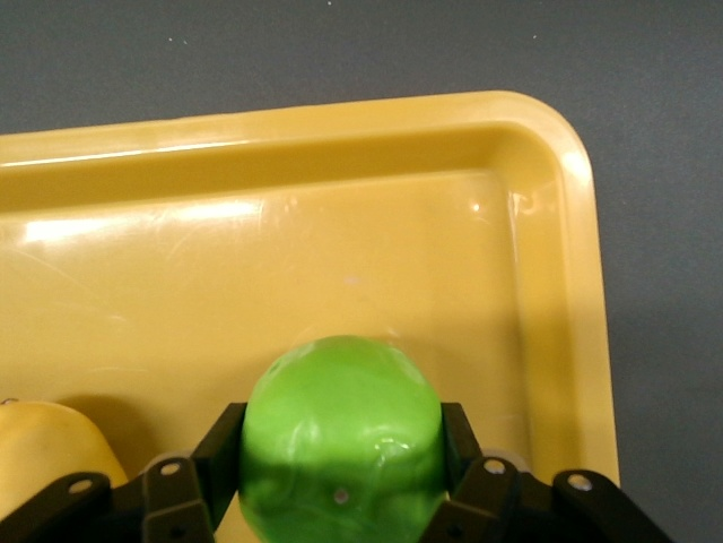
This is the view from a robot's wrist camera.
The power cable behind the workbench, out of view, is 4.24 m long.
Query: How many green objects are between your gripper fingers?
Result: There is one green object between your gripper fingers.
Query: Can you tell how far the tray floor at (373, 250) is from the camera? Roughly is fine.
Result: around 8 inches
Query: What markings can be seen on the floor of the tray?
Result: The tray floor has faint scuffs and scratches on it.
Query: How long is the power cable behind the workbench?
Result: The power cable behind the workbench is 4.24 m long.
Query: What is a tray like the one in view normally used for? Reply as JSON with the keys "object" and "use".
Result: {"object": "tray", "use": "holding and carrying items"}
